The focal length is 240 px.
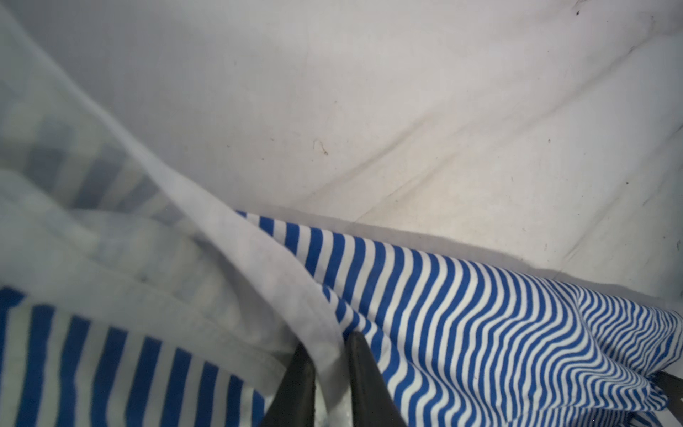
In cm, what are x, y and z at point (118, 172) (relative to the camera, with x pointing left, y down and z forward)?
(6.3, -1.0, 6.9)

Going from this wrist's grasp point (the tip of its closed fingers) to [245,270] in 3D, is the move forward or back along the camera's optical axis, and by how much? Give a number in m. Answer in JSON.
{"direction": "back", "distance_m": 0.018}

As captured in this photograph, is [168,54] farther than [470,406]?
No

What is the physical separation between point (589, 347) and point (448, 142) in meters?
0.16

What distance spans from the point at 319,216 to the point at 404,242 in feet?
0.14

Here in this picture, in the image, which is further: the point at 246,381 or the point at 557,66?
the point at 557,66

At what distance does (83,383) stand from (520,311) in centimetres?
18.2

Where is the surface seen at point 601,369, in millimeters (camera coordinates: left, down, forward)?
(-182, 103, 165)

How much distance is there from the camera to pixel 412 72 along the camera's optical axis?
4.21 inches

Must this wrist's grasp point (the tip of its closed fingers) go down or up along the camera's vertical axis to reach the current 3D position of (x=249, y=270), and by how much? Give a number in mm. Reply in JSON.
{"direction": "up", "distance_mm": 32}

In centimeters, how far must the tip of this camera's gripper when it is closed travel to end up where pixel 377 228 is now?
4.8

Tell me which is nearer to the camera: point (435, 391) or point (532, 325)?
point (435, 391)

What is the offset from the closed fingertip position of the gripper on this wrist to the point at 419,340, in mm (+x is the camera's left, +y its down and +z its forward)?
(-38, 6, 15)

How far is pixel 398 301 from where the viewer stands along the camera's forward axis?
10.2 centimetres

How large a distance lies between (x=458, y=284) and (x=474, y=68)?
10.0cm

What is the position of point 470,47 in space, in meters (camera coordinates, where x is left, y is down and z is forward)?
(-0.066, -0.076, 0.119)

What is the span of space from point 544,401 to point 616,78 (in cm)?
21.5

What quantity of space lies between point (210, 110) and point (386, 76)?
0.07 m

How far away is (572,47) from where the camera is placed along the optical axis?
15.0 centimetres

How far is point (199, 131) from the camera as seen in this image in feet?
0.26

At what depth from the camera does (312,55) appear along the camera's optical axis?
91mm

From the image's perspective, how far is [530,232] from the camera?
145 mm

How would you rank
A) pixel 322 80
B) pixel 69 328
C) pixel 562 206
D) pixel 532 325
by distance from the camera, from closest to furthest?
pixel 69 328, pixel 322 80, pixel 532 325, pixel 562 206

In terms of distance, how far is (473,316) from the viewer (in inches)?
4.69

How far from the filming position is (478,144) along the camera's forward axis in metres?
0.12

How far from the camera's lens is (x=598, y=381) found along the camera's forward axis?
0.552 feet

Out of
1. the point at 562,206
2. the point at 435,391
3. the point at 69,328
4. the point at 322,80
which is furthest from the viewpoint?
the point at 562,206
